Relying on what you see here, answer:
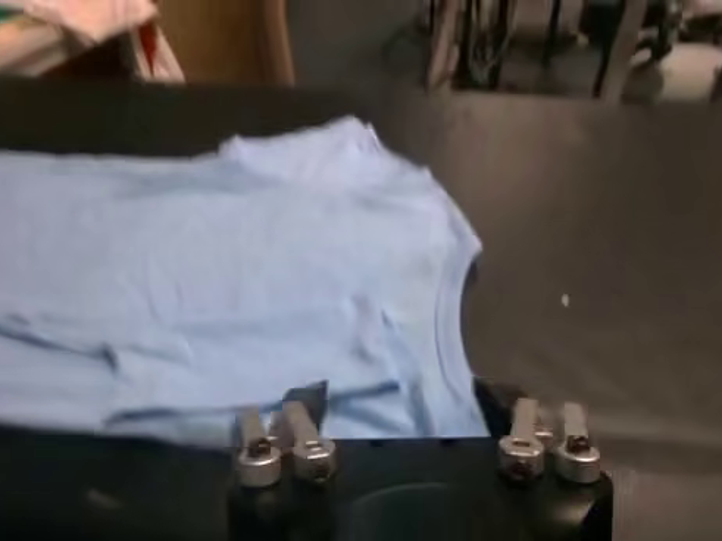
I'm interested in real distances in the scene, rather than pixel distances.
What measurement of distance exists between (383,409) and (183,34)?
1.91m

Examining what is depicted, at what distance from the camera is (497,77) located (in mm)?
2081

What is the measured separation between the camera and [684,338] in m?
0.38

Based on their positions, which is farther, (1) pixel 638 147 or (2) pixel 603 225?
(1) pixel 638 147

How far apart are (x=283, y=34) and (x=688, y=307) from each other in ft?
4.62

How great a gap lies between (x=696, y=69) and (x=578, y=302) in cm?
172.2

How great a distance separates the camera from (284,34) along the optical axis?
148.9 cm

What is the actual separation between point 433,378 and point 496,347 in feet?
0.23

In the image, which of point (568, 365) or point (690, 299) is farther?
point (690, 299)

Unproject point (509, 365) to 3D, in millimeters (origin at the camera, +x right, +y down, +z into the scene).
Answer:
(114, 72, 364)

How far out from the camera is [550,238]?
19.64 inches

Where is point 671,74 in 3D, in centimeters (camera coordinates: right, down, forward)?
(108.0, -68.3, 164.2)

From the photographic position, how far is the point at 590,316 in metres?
0.40

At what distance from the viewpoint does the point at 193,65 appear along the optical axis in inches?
74.75

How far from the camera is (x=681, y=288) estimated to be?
0.43m

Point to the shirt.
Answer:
(187, 278)

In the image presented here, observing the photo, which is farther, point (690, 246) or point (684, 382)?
point (690, 246)

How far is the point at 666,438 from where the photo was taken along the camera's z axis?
0.31 metres
